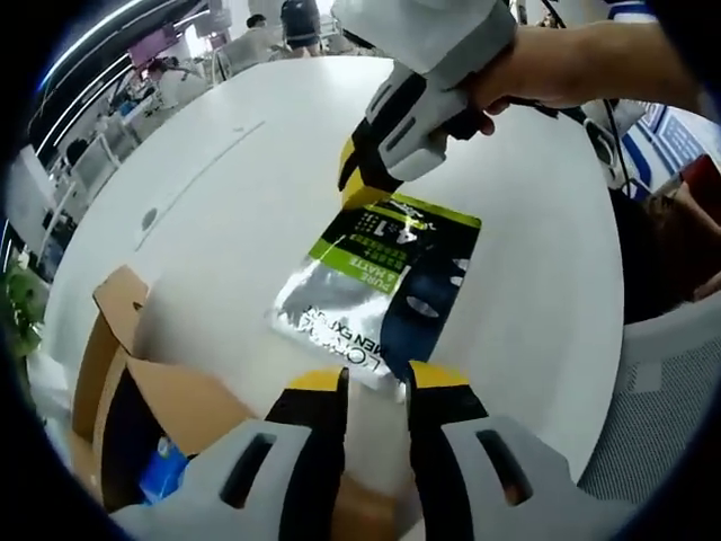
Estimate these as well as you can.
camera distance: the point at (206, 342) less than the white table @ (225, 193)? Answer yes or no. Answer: Yes.
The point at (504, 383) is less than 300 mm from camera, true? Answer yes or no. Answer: Yes.
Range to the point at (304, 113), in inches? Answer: 12.6
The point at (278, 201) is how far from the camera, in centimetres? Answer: 22.2
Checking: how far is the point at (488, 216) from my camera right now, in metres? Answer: 0.202
